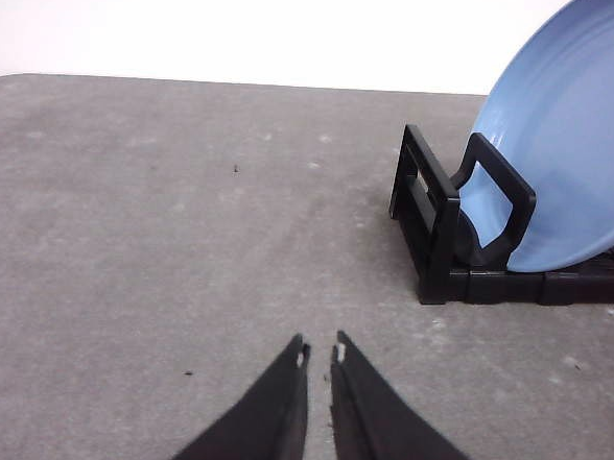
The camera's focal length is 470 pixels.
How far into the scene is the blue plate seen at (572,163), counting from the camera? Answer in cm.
Approximately 31.9 cm.
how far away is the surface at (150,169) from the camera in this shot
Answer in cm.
The depth is 45.5 cm.
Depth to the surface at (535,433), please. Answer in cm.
Maybe 23.3 cm.
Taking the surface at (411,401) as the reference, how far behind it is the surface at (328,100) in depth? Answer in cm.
41.4 cm farther.
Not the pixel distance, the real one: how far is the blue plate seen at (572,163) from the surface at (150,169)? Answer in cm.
~35.5 cm
